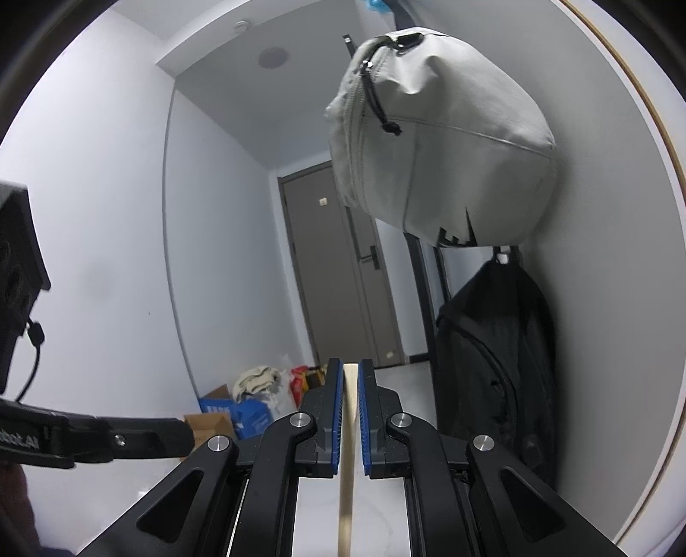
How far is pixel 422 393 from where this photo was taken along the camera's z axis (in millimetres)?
1558

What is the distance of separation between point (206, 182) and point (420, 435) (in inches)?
76.49

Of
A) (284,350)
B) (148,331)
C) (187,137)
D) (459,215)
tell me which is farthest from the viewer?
(284,350)

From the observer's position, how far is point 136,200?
0.978 m

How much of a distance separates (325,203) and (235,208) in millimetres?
882

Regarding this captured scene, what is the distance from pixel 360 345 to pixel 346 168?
2.252 metres

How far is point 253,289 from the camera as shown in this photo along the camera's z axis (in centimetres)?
192.1

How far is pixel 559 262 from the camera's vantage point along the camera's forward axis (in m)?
0.211

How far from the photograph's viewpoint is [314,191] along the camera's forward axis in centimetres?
249.2

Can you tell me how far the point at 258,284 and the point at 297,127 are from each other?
5.525 feet

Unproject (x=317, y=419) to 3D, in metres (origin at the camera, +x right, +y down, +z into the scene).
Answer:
(-0.009, 0.045, 0.078)

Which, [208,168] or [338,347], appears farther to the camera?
[338,347]

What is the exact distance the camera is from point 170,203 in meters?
1.229

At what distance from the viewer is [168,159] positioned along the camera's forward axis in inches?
47.93

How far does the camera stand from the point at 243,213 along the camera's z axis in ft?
6.549

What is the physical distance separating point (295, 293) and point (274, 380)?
1192mm

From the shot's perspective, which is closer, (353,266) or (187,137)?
(187,137)

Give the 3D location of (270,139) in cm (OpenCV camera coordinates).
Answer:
(-75.7, -146.9, 244.2)

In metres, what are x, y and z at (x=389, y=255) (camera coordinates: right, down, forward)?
(0.403, -0.207, 2.296)

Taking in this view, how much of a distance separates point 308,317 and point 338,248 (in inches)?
27.86

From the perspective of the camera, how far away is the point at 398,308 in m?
2.275

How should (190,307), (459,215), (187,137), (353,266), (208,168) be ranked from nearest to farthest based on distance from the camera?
(459,215)
(190,307)
(187,137)
(208,168)
(353,266)

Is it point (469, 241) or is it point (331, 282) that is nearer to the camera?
point (469, 241)
